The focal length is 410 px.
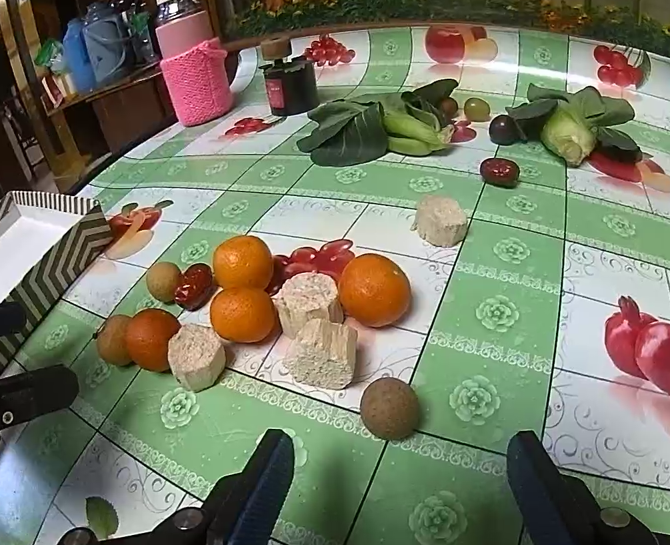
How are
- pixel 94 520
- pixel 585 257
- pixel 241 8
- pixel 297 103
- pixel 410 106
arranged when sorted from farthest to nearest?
pixel 241 8, pixel 297 103, pixel 410 106, pixel 585 257, pixel 94 520

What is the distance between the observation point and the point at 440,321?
0.608 feet

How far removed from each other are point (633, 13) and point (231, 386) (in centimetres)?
134.1

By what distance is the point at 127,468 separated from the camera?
0.153m

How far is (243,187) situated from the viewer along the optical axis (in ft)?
1.058

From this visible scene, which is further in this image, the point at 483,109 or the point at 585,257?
the point at 483,109

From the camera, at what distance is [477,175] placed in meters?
0.281

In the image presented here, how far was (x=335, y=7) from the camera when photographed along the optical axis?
1.108m

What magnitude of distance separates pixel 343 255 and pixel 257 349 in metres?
0.073

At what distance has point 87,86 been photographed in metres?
1.409

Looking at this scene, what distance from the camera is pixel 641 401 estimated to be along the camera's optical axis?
0.132 metres

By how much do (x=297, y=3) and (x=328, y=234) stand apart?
1250 mm

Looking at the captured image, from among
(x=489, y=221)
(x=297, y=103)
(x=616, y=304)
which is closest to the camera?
(x=616, y=304)

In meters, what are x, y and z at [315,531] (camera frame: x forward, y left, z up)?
(0.124, 0.010, -0.090)

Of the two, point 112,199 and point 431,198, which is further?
point 112,199

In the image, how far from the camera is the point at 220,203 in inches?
12.16

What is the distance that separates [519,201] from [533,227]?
29 millimetres

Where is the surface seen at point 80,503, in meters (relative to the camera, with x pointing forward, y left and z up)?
(0.140, 0.123, -0.098)

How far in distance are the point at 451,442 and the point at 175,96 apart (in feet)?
1.660

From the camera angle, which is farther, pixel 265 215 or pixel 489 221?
pixel 265 215

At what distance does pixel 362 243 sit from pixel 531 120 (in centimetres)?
18.9

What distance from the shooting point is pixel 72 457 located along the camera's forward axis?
16.0 centimetres

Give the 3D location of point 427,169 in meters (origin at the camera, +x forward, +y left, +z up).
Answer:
(0.295, -0.066, 0.078)
